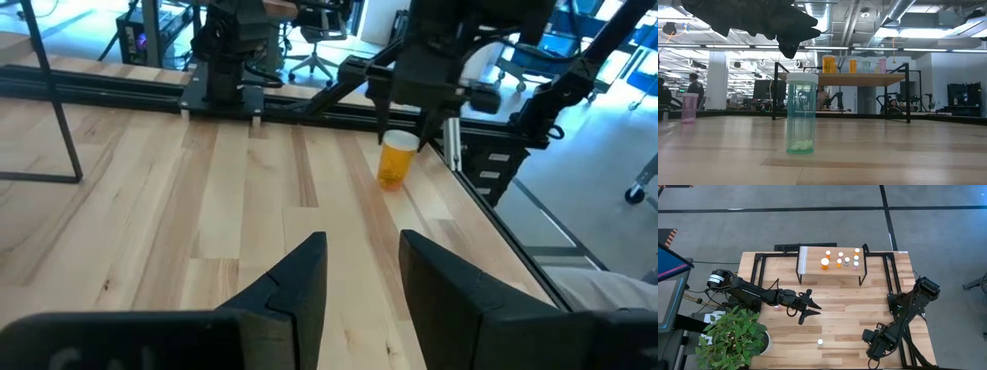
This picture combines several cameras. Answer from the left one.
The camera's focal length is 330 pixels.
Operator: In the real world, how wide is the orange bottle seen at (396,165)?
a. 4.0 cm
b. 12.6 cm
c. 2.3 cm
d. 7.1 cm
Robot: a.
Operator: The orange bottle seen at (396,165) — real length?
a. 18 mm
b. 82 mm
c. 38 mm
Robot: b.
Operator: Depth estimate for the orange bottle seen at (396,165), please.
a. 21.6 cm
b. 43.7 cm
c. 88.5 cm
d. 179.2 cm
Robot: b.
